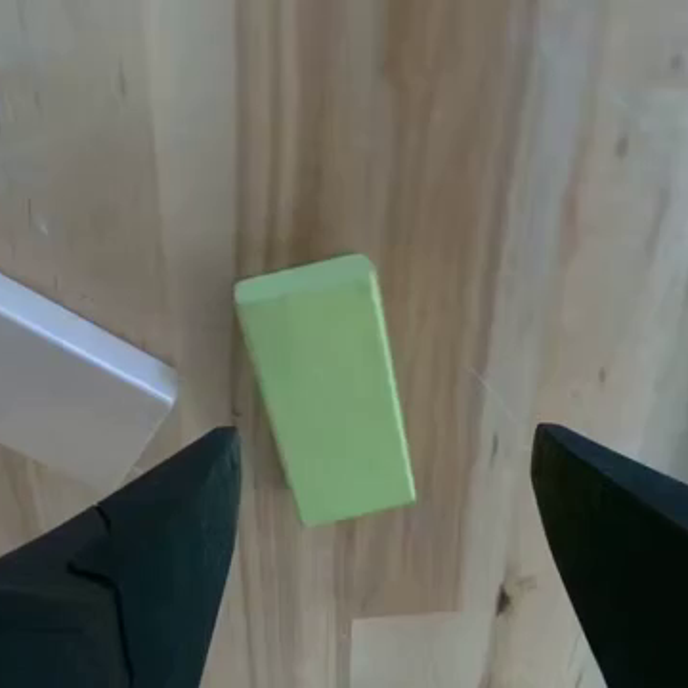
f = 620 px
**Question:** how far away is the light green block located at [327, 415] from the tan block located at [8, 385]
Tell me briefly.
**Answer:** Somewhere around 70mm.

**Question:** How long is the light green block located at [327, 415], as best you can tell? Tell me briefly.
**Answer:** About 62mm, I think.

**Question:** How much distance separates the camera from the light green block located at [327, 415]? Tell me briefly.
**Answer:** About 138mm from the camera.

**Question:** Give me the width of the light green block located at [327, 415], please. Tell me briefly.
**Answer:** The light green block located at [327, 415]: about 29mm.

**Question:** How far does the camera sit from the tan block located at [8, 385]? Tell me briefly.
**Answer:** Around 135mm.

